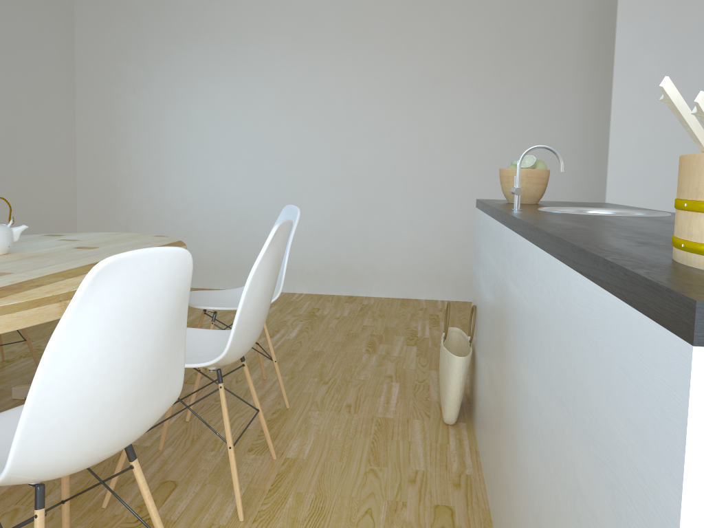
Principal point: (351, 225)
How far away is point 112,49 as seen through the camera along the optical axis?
5.37m

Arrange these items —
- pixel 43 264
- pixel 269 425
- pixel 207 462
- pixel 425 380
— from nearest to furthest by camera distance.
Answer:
pixel 43 264, pixel 207 462, pixel 269 425, pixel 425 380

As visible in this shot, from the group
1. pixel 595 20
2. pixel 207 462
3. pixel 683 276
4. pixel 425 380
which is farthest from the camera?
pixel 595 20

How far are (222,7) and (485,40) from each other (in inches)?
88.6

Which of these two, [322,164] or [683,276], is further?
[322,164]

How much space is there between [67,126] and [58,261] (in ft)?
12.2

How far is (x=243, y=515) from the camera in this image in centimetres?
184

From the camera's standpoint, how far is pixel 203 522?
1822 mm

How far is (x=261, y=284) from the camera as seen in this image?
6.12 feet

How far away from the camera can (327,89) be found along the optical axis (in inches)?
204

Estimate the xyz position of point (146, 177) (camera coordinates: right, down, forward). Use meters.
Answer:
(-1.84, -0.43, 5.43)

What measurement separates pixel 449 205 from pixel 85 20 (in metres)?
3.59

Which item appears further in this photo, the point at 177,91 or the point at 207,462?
the point at 177,91

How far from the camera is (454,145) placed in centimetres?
508

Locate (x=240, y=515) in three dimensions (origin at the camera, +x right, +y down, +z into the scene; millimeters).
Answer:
(-337, 873, 1834)

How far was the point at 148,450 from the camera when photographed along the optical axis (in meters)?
2.28

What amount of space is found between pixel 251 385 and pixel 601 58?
408 cm

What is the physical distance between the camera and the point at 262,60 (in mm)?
5219

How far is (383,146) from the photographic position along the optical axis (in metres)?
5.15

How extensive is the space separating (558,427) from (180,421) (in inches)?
75.7

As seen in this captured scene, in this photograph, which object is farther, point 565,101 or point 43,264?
point 565,101

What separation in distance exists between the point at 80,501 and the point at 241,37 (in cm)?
414

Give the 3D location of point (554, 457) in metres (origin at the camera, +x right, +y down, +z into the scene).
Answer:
(0.35, 0.40, 1.05)
